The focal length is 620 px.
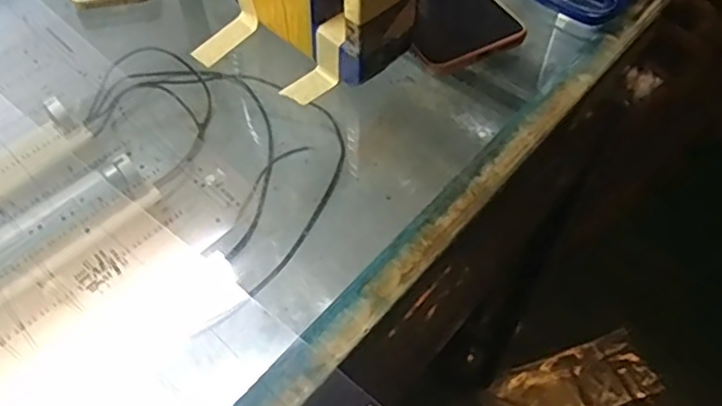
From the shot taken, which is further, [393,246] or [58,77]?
[58,77]

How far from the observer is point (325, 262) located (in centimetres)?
50.7

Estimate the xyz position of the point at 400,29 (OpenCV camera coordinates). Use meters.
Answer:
(0.024, -0.104, 0.367)

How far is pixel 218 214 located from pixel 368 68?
0.12 m

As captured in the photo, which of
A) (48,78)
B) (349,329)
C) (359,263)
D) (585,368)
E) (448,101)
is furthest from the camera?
(585,368)

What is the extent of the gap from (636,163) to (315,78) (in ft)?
2.96

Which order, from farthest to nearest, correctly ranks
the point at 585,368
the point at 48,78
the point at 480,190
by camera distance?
the point at 585,368, the point at 48,78, the point at 480,190

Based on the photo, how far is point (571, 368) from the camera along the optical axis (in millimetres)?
1108

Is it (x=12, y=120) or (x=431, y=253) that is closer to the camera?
(x=431, y=253)

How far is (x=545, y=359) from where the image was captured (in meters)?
1.13

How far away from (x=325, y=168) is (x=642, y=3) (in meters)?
0.29

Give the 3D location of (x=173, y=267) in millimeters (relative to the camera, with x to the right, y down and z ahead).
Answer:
(-96, 33, 318)

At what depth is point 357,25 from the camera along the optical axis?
0.34m

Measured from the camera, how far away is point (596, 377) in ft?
3.62

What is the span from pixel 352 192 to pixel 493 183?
0.21 meters

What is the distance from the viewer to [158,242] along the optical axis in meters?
0.32

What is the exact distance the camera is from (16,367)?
28.4 cm

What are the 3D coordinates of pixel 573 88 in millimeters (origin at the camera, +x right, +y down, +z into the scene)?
(132, -72, 393)

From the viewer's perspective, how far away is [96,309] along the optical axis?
0.992ft

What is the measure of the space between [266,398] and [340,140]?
33.2 centimetres

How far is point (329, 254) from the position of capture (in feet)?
1.67

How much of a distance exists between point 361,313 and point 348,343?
16 mm

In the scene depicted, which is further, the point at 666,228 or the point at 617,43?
the point at 666,228
